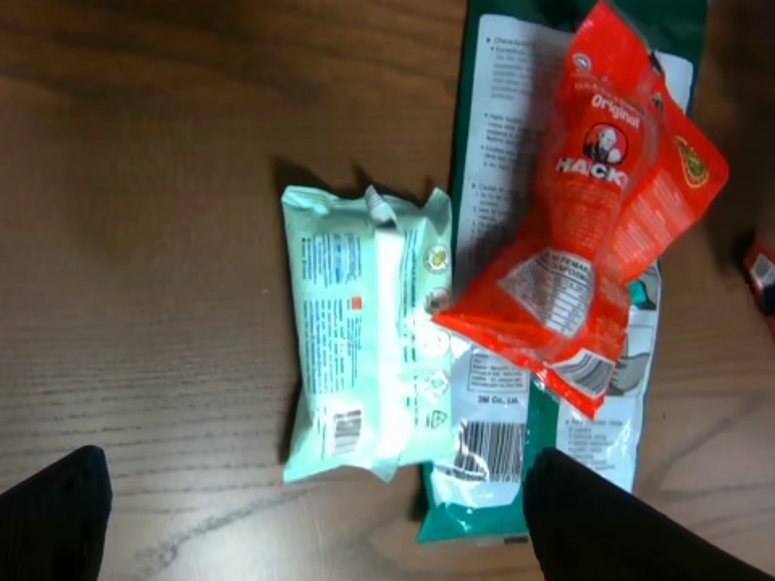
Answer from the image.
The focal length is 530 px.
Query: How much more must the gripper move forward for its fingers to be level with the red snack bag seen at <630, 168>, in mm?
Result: 142
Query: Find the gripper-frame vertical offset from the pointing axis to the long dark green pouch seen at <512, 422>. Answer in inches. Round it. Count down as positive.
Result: +4
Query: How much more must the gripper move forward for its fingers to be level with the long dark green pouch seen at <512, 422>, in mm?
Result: 138
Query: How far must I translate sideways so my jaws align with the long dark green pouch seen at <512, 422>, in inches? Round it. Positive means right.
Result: +4
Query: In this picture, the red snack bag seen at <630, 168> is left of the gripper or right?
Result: right
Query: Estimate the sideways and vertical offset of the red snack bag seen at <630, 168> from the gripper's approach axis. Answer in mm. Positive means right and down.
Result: (+129, -24)
